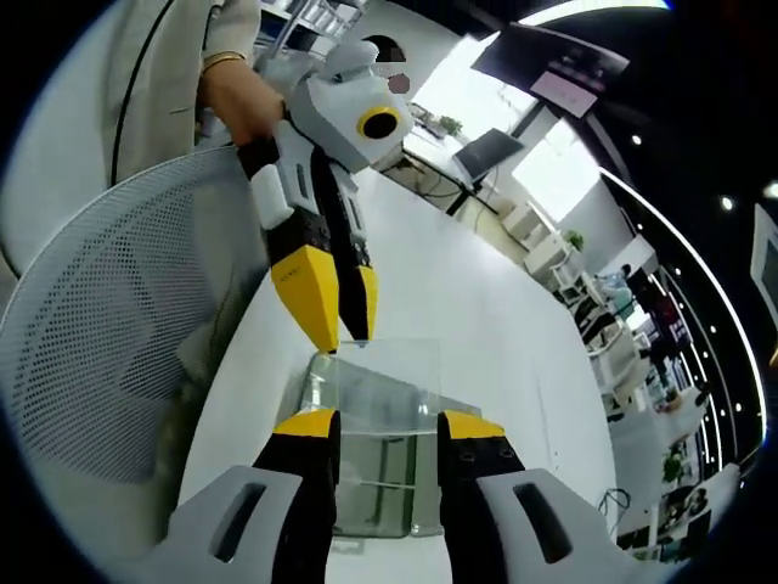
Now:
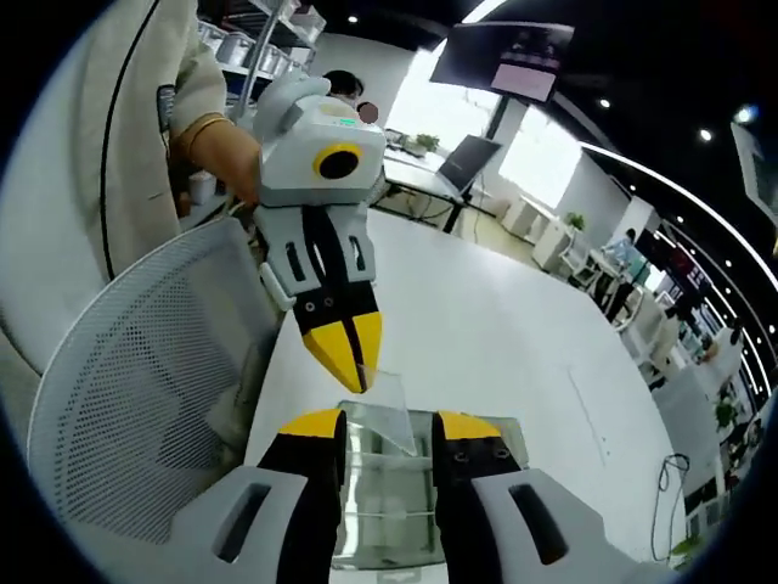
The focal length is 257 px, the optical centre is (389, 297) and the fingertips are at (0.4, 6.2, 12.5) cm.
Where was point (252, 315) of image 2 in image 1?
[241, 253]
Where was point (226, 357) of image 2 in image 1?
[208, 290]
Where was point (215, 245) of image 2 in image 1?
[224, 172]
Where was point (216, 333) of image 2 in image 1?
[204, 262]
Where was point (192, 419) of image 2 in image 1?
[163, 349]
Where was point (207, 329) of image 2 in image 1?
[195, 254]
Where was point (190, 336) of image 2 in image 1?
[178, 258]
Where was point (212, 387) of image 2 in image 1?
[188, 319]
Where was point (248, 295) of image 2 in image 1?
[242, 231]
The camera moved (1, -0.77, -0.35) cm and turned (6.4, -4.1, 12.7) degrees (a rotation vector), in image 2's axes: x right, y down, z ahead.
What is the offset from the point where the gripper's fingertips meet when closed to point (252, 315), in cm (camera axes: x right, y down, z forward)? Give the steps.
Same point in image 1: (241, 253)
Lens distortion: too large to triangulate
Depth by eye ≈ 26.7 cm
Right of the camera ≈ -15.9 cm
Down from the camera ≈ 2.1 cm
Offset = (right, down, depth) - fingertips = (-15.9, 2.1, 26.7) - (0.4, 6.2, 12.5) = (-16.3, -4.1, 14.2) cm
Between the fingers? no
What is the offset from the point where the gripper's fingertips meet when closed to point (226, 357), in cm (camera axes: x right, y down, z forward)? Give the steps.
Same point in image 1: (208, 290)
Lens distortion: too large to triangulate
Depth by eye ≈ 22.2 cm
Right of the camera ≈ -16.8 cm
Down from the camera ≈ 6.1 cm
Offset = (right, down, depth) - fingertips = (-16.8, 6.1, 22.2) - (0.4, 6.2, 12.5) = (-17.2, -0.1, 9.7) cm
Between the fingers? no
